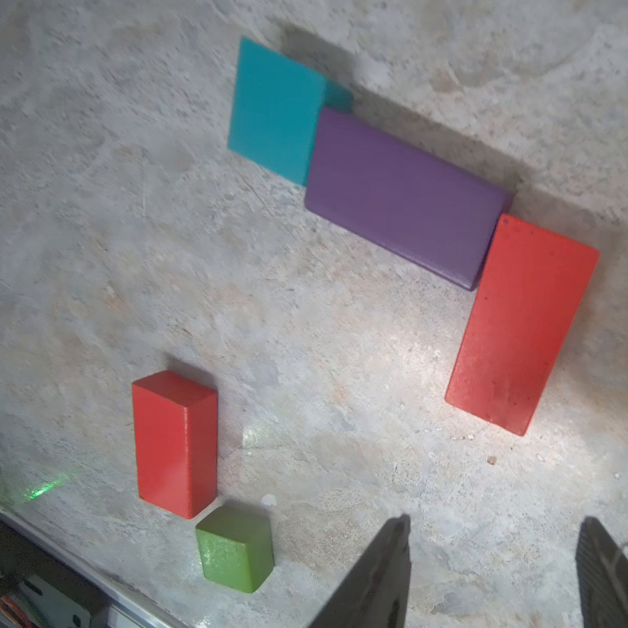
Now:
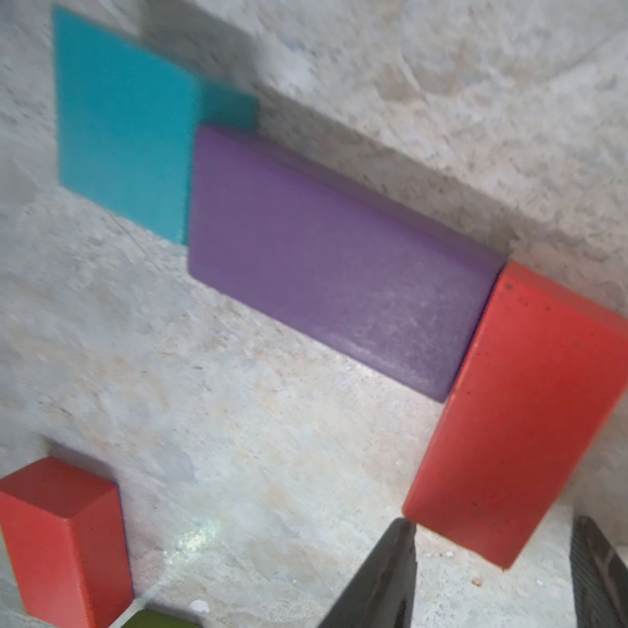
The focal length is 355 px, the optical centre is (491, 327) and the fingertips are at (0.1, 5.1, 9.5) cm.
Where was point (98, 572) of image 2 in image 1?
[195, 467]
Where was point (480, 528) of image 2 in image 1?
[500, 403]
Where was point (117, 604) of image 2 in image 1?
[205, 497]
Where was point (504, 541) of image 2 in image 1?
[517, 414]
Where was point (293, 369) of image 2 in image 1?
[361, 287]
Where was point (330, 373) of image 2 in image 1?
[388, 288]
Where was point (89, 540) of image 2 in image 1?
[196, 430]
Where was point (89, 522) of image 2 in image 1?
[196, 418]
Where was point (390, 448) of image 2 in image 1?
[428, 347]
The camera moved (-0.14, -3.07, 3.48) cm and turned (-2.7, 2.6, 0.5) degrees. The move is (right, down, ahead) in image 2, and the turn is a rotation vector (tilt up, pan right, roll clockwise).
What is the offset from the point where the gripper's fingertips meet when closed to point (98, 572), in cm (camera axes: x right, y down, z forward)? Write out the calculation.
Same point in image 1: (195, 467)
Lens distortion: small
With the camera's turn undone = (195, 467) rotated by (2.7, -2.6, -0.5) degrees = (174, 456)
Shift in y = 456 - 572 = -116 px
Pixels from centre = 456 - 327 = 129 px
Depth = (focal length * move down - pixels from centre * move ahead) / shift = (355 * (-3.07) - 129 * 3.48) / (-116) = (-1089.85 - 448.92) / (-116) = -1538.77 / (-116) = 13.3 cm
Right of the camera ~ -14.8 cm
Down from the camera ~ 8.6 cm
Offset = (right, down, depth) - fingertips = (-14.8, 8.6, 13.3) - (0.1, 5.1, 9.5) = (-14.9, 3.5, 3.8) cm
Between the fingers? no
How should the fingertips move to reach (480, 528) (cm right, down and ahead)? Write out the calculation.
Same point in image 1: (500, 403)
Lens distortion: small
With the camera's turn undone = (500, 403) rotated by (2.7, -2.6, -0.5) degrees = (484, 386)
Shift in y = 386 - 528 = -142 px
Pixels from centre = 386 - 327 = 59 px
Depth = (focal length * move down - pixels from centre * move ahead) / shift = (355 * (-3.07) - 59 * 3.48) / (-142) = (-1089.85 - 205.32) / (-142) = -1295.17 / (-142) = 9.1 cm
Right of the camera ~ -0.3 cm
Down from the camera ~ 4.8 cm
Offset = (right, down, depth) - fingertips = (-0.3, 4.8, 9.1) - (0.1, 5.1, 9.5) = (-0.4, -0.3, -0.4) cm
Between the fingers? yes
